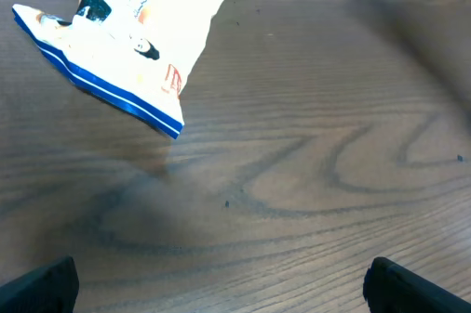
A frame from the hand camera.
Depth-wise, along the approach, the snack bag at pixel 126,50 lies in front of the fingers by 13.1 centimetres.
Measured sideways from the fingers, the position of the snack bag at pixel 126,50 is 5.8 centimetres to the left.
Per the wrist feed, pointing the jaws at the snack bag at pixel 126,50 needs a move up.
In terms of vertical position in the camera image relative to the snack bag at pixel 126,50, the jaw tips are further down.
